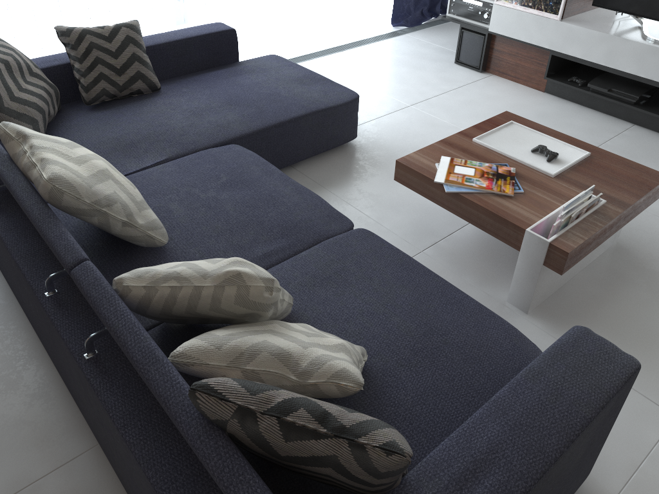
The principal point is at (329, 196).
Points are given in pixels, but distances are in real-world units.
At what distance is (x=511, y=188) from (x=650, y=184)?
59cm

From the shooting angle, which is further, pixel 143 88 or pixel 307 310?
pixel 143 88

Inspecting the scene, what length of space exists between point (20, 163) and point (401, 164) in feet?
4.61

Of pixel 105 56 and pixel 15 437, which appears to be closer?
pixel 15 437

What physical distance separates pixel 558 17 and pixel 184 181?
267 centimetres

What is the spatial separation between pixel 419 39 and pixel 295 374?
163 inches

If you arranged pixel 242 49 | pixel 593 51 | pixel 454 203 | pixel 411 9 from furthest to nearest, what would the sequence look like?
pixel 411 9
pixel 242 49
pixel 593 51
pixel 454 203

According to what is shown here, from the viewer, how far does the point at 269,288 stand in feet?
4.33

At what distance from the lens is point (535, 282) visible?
2053 millimetres

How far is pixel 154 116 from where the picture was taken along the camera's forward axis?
8.83ft

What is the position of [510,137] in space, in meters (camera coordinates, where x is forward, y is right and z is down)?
(2.59, 0.82, -0.27)

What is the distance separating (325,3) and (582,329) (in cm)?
366

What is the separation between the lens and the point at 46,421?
171 cm

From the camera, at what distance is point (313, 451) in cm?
96

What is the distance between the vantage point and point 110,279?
5.88ft

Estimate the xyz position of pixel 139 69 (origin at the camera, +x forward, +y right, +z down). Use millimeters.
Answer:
(2877, -959, -641)

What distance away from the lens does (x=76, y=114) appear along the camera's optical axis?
108 inches

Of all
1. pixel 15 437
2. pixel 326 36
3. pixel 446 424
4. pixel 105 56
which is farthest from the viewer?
pixel 326 36

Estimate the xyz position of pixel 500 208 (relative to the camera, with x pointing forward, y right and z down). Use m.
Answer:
(2.12, 0.64, 0.04)

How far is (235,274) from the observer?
52.1 inches

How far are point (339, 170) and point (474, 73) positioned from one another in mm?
1763

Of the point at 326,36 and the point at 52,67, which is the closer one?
the point at 52,67

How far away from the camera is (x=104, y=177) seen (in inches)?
69.2
